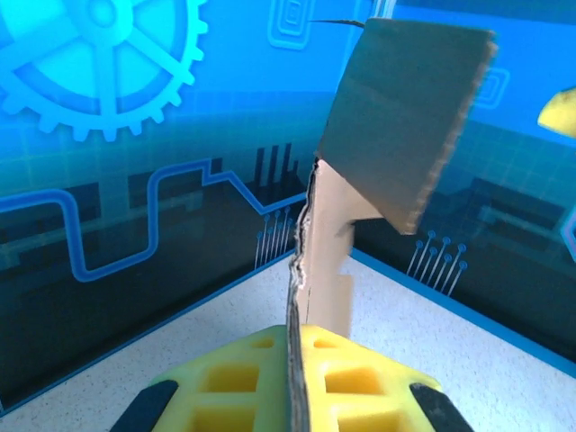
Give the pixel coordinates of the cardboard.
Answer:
(396, 117)

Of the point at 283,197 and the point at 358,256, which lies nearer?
the point at 283,197

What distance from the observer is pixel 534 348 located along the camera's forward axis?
74.9 centimetres

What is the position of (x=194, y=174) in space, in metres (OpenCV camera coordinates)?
(-0.153, -0.068, 0.578)

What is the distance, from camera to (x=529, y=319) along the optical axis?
29.98 inches

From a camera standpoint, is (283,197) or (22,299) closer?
(22,299)

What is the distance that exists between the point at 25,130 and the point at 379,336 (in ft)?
2.158

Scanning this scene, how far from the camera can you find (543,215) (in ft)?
2.291

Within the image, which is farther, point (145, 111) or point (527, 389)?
point (527, 389)

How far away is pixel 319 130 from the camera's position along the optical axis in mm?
816

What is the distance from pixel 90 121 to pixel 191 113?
0.147 m

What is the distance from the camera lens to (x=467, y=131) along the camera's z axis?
0.745 m

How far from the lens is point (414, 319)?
761mm

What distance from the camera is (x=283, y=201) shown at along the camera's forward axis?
0.818m

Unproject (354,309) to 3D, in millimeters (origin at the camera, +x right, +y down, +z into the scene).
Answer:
(143, 203, 757)

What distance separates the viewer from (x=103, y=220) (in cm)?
48.0

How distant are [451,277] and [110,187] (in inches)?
30.13

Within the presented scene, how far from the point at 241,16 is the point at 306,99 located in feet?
0.787
